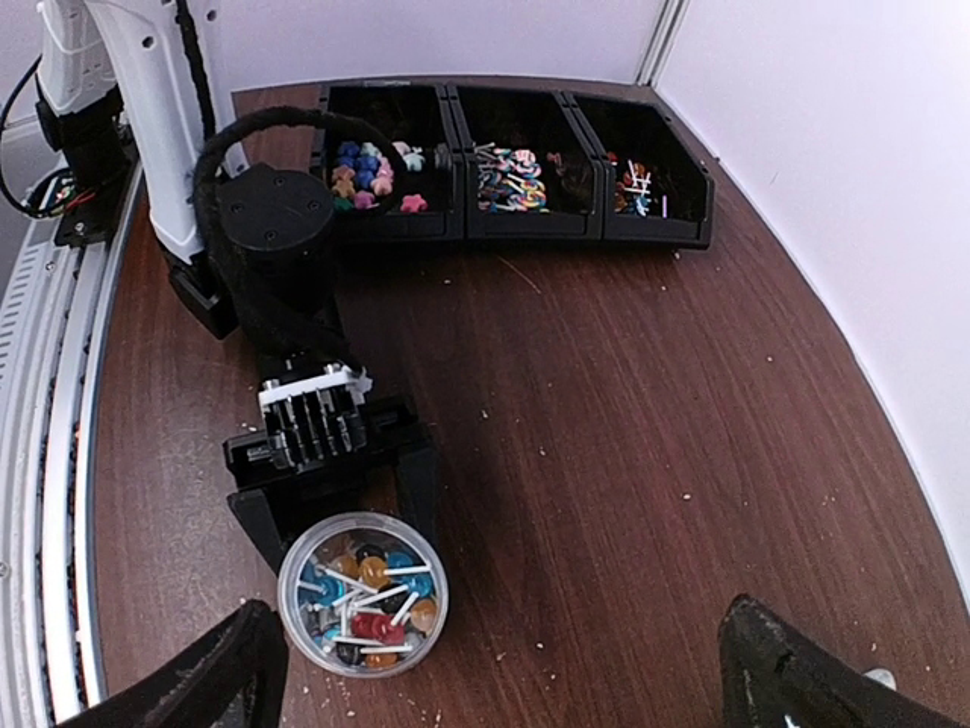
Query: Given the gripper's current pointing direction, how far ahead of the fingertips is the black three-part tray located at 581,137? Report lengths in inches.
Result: 16.3
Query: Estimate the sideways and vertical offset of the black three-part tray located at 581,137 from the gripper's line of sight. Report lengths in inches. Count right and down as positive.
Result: +3.0, -3.9
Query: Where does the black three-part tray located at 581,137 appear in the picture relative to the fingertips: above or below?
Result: above
